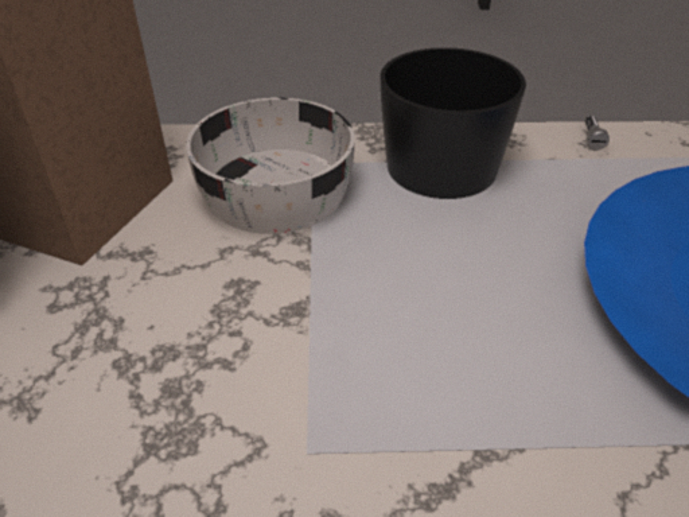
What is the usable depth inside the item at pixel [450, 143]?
61 millimetres.
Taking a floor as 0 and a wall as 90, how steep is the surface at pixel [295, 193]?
88 degrees.
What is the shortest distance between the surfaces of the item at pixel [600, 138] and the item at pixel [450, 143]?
69 millimetres.
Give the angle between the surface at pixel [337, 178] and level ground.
86 degrees.
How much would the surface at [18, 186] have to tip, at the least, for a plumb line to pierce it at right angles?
90 degrees.
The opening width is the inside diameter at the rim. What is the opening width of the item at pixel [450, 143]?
84 millimetres.
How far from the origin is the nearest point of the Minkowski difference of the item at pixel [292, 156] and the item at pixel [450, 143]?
21 millimetres.
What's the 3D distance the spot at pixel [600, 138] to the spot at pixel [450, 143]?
139 millimetres.
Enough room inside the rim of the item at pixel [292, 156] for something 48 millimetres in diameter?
Yes.
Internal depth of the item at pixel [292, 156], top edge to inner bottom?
36 millimetres.
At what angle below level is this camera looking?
42 degrees.
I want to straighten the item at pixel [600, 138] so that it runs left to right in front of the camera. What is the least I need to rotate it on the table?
85 degrees.
